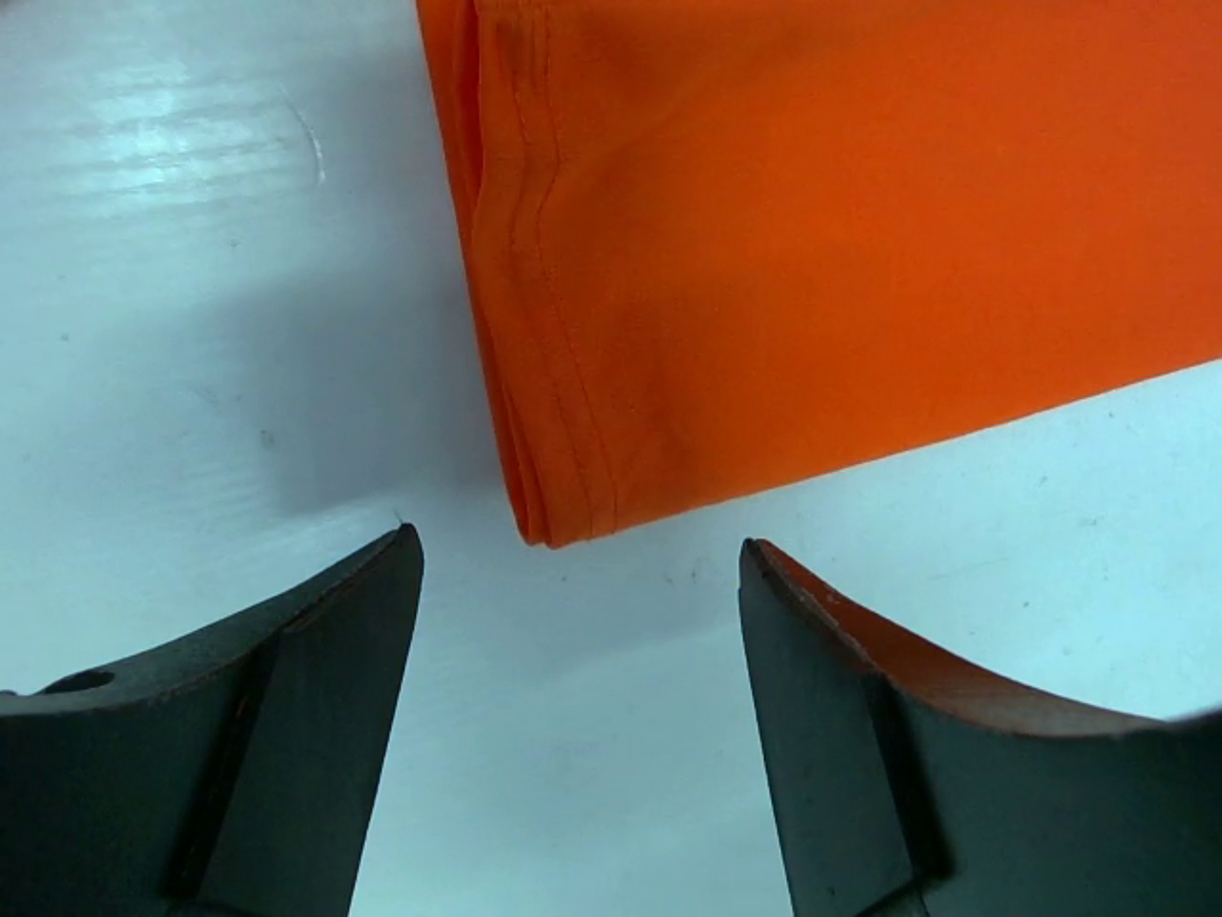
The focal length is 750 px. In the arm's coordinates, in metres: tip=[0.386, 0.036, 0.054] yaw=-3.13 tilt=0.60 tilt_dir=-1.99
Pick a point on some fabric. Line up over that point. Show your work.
Fabric: at (787, 239)
Where the gripper would land: (555, 508)
Error right in the picture ~ 0.060 m
Error up in the picture ~ 0.057 m
Picture right, in the arm's axes = (cos(yaw), sin(yaw)) = (cos(-3.13), sin(-3.13)) = (-1.000, -0.012)
Picture up, in the arm's axes = (-sin(yaw), cos(yaw)) = (0.012, -1.000)
Move = error right * picture right + error up * picture up = 0.060 * (-1.000, -0.012) + 0.057 * (0.012, -1.000) = (-0.059, -0.058) m
Goal = tip + move = (0.386, 0.036) + (-0.059, -0.058) = (0.327, -0.022) m
Distance to move = sqrt((-0.059)**2 + (-0.058)**2) = 0.083 m
Lined up to begin with (within 0.02 m)? 0.083 >= 0.02, so no
